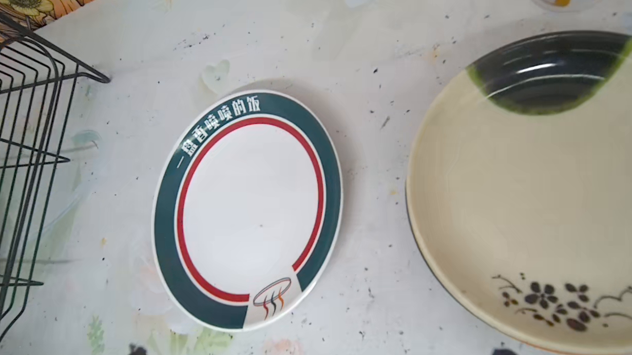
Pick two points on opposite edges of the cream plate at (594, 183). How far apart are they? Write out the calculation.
Real span ≈ 14.8 cm
Opposite edges: (589, 354), (595, 32)
Span in the image = √((595 − 589)² + (354 − 32)²) = 322 px
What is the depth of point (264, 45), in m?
0.327
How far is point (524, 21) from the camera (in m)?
0.239
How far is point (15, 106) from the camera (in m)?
0.480
